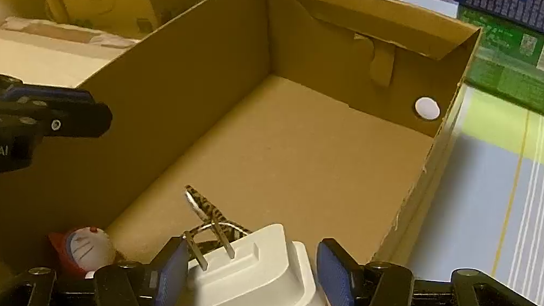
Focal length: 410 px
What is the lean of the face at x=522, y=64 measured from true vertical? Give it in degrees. 1
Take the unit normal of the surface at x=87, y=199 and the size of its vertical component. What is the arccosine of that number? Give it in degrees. 89
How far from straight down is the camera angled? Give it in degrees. 42
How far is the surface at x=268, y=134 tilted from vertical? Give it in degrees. 89
